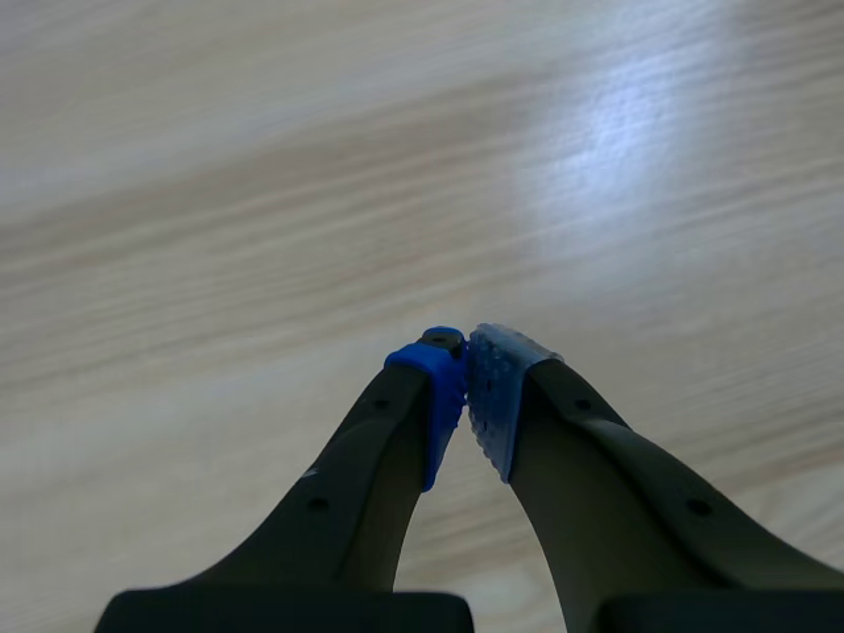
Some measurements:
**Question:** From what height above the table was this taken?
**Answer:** 17.6 cm

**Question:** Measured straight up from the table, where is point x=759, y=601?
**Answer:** 12.4 cm

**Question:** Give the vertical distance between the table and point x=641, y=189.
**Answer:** 0.0 cm

